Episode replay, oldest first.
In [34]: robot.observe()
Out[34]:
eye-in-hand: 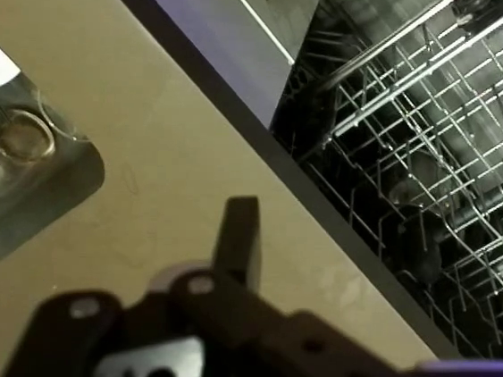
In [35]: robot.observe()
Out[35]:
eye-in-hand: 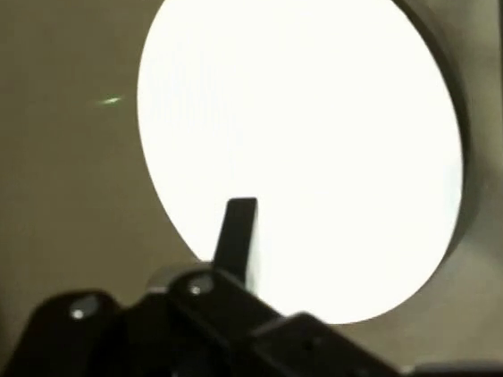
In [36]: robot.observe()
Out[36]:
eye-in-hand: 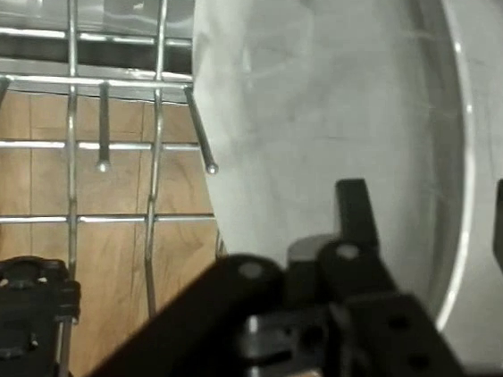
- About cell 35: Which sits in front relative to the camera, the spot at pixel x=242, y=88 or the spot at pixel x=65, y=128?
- The spot at pixel x=242, y=88
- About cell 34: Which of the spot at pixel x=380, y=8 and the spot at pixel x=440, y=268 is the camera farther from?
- The spot at pixel x=380, y=8
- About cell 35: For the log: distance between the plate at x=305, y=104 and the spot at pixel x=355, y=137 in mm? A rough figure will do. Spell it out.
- Thirty-two millimetres
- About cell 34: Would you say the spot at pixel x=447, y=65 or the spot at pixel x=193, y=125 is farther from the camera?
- The spot at pixel x=447, y=65
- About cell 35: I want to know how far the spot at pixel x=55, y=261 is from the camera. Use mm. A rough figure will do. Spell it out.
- Five hundred forty-six millimetres
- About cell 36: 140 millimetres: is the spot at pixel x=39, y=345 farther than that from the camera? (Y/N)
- Y
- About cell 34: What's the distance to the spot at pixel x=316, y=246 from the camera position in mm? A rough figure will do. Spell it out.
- Five hundred five millimetres
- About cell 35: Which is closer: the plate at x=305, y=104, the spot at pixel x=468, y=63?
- The spot at pixel x=468, y=63
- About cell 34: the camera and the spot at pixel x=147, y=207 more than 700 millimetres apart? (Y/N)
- N
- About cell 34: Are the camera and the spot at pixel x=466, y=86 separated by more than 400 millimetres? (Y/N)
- Y
